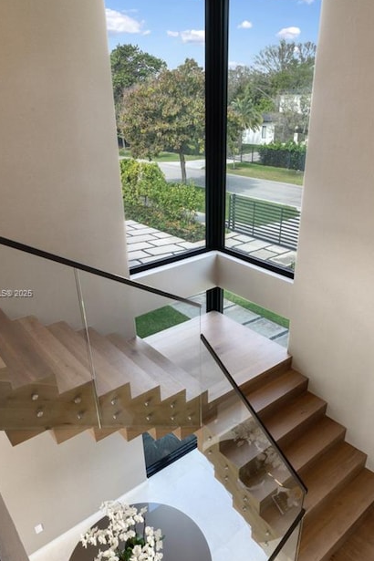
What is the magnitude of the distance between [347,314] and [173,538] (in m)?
3.11

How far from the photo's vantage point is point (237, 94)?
4.51m

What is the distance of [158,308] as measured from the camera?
3962 mm

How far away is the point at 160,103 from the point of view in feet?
14.1

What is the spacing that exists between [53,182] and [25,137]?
42 centimetres

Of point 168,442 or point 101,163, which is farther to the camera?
point 168,442

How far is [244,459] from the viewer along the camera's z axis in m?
3.65

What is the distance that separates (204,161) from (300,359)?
2.62m

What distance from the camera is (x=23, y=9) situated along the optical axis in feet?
10.3

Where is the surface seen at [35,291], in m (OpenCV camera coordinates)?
(-1.35, 0.11, 3.62)

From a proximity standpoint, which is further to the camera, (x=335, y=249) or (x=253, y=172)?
(x=253, y=172)

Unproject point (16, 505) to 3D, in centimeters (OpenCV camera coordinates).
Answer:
(-175, 234, 413)

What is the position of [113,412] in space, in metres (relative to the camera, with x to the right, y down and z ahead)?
(-0.59, 1.08, 3.22)

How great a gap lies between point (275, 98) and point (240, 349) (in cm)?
279

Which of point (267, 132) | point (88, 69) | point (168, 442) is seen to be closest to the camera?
point (88, 69)

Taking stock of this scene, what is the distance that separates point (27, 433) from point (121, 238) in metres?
2.05

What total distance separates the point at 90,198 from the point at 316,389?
3073mm

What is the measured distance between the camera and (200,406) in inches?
153

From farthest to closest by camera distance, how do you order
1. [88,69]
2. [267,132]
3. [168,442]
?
[168,442], [267,132], [88,69]

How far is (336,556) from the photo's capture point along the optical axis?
3257 millimetres

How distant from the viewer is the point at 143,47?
4.01 m

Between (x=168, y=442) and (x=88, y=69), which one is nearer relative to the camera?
(x=88, y=69)

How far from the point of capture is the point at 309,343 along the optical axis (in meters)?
4.16
